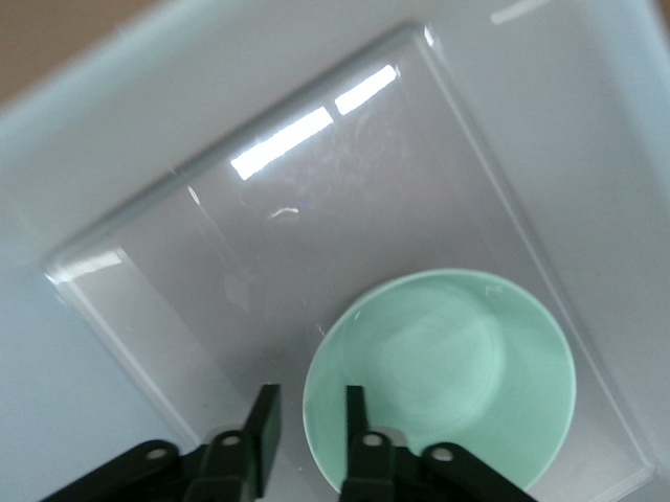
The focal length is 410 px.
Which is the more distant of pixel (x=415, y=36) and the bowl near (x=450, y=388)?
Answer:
bowl near (x=450, y=388)
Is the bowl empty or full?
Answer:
It's empty
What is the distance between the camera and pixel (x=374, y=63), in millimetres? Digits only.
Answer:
187
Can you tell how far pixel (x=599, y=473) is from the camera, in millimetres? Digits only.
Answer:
236
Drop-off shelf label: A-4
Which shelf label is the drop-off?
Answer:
The drop-off shelf label is A-4.
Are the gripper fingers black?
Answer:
Yes, they're black
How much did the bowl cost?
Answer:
Can't tell from the photo
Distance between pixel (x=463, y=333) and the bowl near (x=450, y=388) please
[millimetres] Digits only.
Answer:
32
